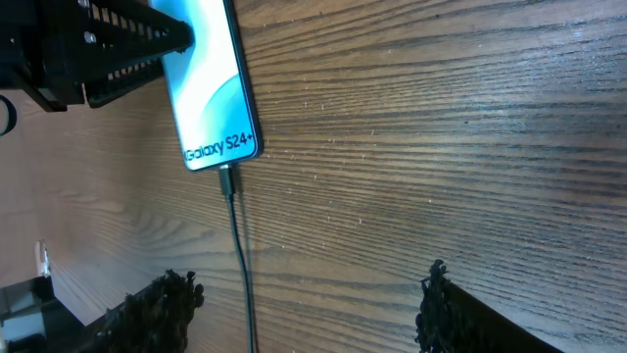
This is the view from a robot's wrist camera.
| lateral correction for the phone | left |
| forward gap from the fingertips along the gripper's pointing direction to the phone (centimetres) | 16.8 |
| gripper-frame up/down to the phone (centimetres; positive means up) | 3.8 |
